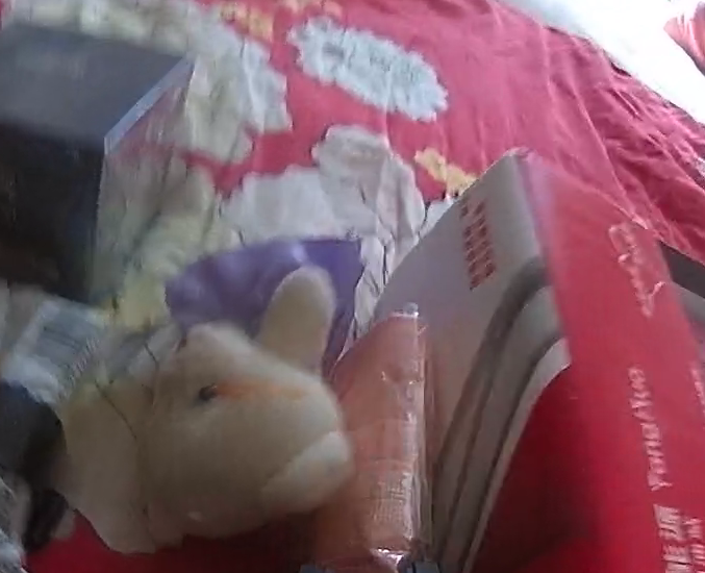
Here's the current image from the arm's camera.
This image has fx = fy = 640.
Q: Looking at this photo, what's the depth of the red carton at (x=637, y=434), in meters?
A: 0.121
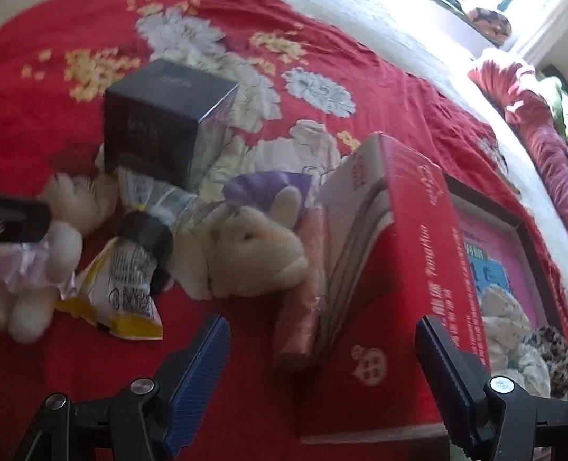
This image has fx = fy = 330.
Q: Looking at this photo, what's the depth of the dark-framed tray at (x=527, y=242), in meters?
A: 0.344
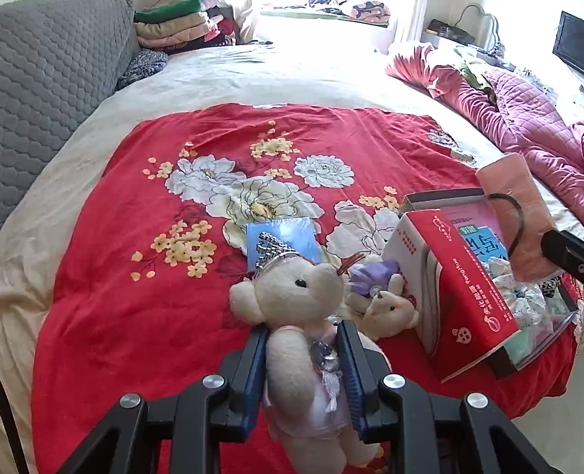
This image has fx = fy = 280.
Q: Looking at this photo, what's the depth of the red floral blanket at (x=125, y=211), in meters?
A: 0.392
